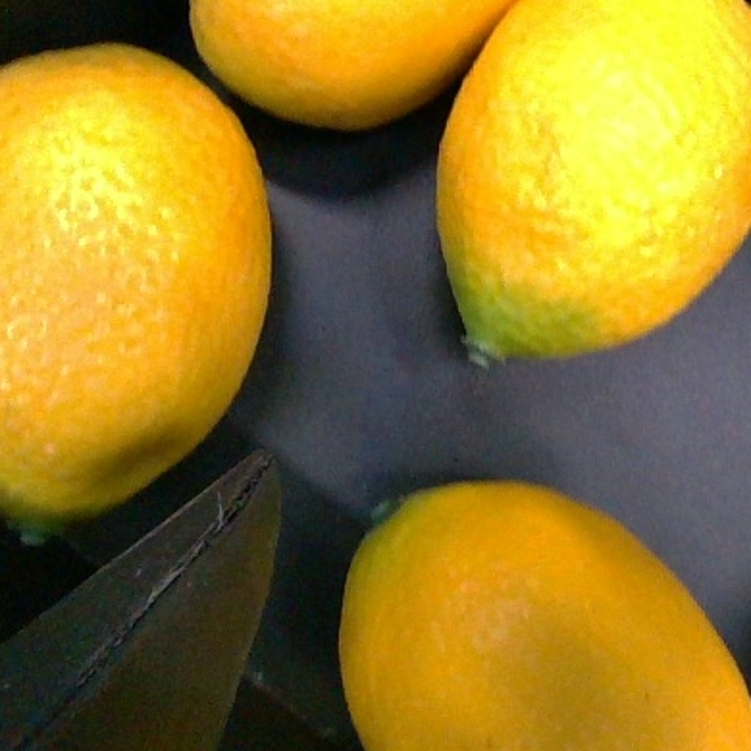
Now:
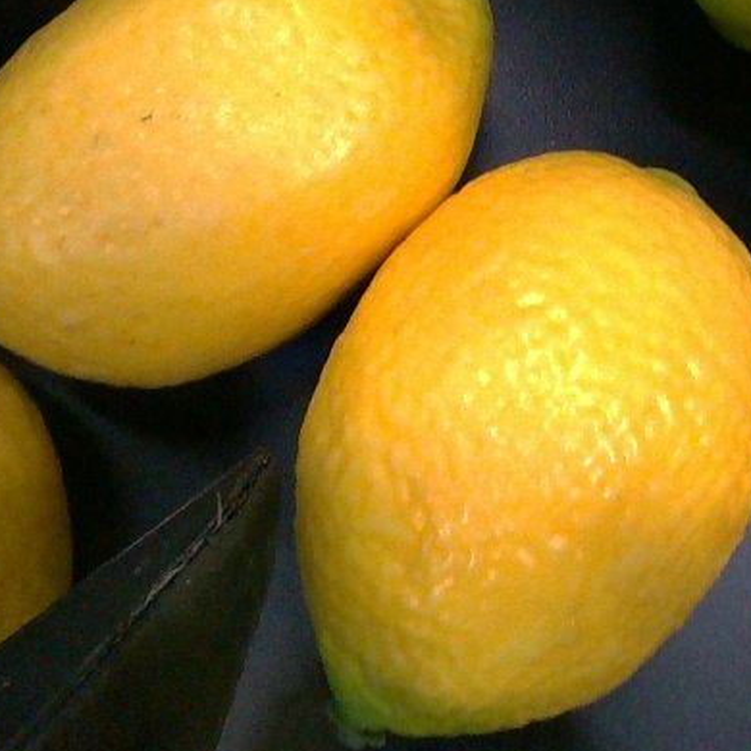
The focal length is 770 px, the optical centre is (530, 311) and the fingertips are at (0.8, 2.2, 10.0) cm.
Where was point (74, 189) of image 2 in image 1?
out of view
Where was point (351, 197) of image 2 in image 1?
out of view
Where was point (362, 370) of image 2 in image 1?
[499, 65]
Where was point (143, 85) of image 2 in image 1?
out of view
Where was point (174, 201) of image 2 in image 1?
out of view
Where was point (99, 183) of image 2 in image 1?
out of view
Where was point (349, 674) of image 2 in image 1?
[485, 286]
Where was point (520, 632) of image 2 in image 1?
[614, 227]
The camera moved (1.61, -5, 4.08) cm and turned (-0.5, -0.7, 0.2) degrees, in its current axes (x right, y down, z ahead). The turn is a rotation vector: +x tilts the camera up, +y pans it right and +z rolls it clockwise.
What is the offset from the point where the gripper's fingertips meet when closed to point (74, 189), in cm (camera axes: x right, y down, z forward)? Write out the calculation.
Match in image 1: out of view, so can't triangulate
Depth by eye ~ 8.7 cm
Right of the camera = (x - centre x) * depth / focal length = (74 - 530) * 8.7 / 770 = -5.2 cm
Down from the camera = (y - centre y) * depth / focal length = (189 - 311) * 8.7 / 770 = -1.4 cm
From the fingertips = (right, down, depth) - fingertips = (-5.2, -1.4, 8.7) - (0.8, 2.2, 10.0) = (-6.0, -3.6, -1.3) cm
Between the fingers? no
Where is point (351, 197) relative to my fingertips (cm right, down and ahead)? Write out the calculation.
Match in image 1: out of view, so can't triangulate
Depth by eye ~ 9.6 cm
Right of the camera = (x - centre x) * depth / focal length = (351 - 530) * 9.6 / 770 = -2.2 cm
Down from the camera = (y - centre y) * depth / focal length = (197 - 311) * 9.6 / 770 = -1.4 cm
From the fingertips = (right, down, depth) - fingertips = (-2.2, -1.4, 9.6) - (0.8, 2.2, 10.0) = (-3.0, -3.6, -0.4) cm
Between the fingers? no
